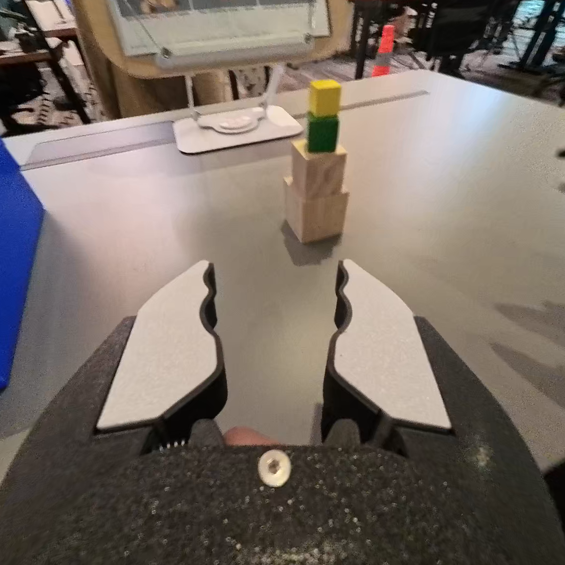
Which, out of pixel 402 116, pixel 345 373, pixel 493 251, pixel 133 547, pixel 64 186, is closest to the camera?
pixel 133 547

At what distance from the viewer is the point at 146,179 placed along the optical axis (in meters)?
0.395

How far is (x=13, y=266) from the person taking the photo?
0.244 m

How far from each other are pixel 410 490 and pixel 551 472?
191 mm

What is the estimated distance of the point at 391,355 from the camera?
7.7cm

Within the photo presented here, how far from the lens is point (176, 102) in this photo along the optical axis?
1.437m

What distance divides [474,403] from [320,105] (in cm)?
22.6

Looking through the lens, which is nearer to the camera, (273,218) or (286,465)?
(286,465)

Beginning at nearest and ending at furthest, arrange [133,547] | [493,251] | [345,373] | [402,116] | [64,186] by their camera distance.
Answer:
1. [133,547]
2. [345,373]
3. [493,251]
4. [64,186]
5. [402,116]

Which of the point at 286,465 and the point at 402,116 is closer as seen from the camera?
the point at 286,465

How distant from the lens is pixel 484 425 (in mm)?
60

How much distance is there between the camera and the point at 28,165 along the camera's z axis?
43.9 cm

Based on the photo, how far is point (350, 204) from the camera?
33.5cm

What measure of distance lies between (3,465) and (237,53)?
1.552 feet

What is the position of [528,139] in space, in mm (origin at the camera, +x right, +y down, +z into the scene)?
(394, -230, 433)

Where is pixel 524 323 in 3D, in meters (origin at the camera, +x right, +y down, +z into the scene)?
(0.195, 0.033, 0.218)

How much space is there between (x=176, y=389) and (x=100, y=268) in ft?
0.879

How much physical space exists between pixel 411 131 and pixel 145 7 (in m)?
0.426

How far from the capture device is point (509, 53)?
3694 mm

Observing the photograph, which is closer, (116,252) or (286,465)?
(286,465)

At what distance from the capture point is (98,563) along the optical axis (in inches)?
1.52

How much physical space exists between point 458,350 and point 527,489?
0.179 m

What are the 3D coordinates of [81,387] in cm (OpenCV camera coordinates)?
(-5.0, 2.6, 6.7)
